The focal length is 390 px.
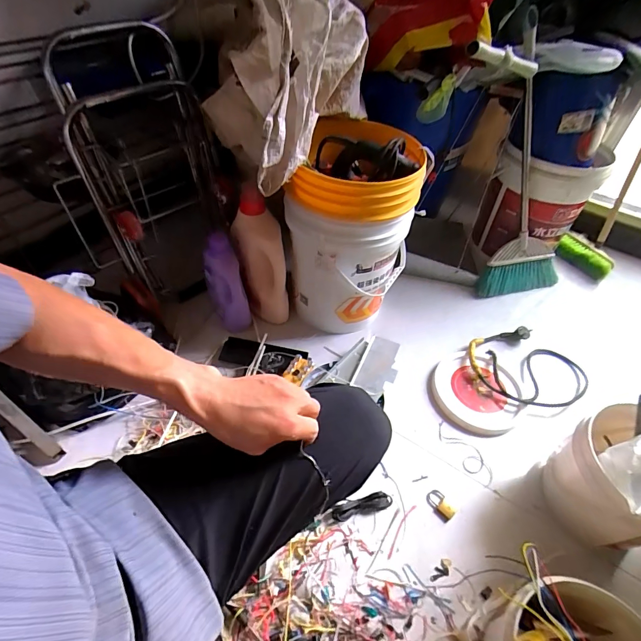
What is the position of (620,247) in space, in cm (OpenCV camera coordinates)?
(107.0, -26.1, 138.3)

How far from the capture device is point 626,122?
1234 millimetres

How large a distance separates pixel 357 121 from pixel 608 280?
1023 millimetres

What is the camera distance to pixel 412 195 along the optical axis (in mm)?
802

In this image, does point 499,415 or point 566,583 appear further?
point 499,415

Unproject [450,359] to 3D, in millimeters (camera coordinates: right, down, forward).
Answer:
(347, 104, 1031)

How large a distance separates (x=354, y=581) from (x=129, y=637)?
1.729 ft

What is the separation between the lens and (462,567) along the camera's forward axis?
2.327ft

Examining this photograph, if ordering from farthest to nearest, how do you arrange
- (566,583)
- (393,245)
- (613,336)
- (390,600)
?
(613,336) > (393,245) > (390,600) > (566,583)

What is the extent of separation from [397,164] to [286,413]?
63.4cm

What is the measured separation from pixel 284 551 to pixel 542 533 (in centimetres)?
50.7

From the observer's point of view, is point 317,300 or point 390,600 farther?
point 317,300

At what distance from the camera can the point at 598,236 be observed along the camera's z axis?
138.0 cm

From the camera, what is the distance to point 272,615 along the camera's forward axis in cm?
64.6

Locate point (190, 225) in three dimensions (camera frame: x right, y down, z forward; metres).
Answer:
(-0.340, -0.250, 1.014)

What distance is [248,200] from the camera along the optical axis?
917 millimetres

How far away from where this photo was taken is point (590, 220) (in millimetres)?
1372

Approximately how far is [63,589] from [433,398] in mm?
842

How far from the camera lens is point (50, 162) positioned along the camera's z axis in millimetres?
893

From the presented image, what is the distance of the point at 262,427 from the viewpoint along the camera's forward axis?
0.382m

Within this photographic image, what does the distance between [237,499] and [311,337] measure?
68.2 cm

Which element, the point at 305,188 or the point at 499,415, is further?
the point at 499,415

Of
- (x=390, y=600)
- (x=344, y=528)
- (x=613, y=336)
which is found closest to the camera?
(x=390, y=600)
